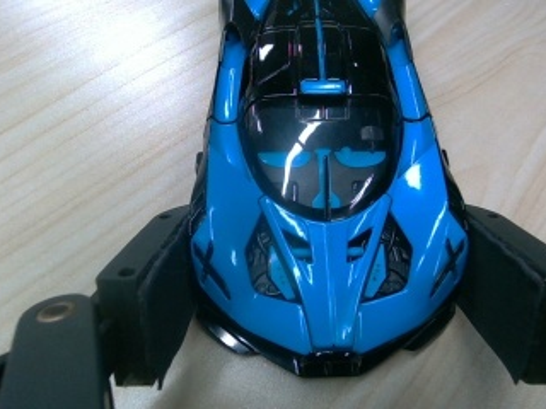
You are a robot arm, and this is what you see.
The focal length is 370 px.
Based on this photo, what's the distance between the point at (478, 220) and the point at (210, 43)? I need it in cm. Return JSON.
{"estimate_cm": 13}
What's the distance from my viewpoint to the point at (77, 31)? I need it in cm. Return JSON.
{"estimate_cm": 17}
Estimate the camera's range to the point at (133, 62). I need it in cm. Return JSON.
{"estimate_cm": 15}
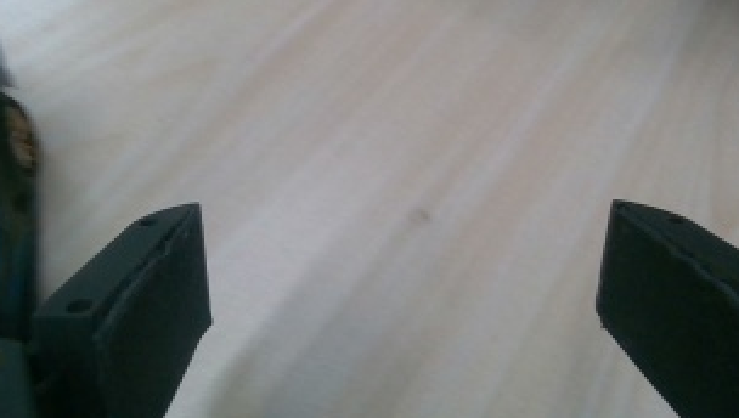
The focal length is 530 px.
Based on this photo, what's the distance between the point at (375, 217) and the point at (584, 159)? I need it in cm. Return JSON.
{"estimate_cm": 8}
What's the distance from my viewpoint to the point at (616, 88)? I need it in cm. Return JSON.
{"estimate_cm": 20}
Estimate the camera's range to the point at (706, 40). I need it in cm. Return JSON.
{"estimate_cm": 22}
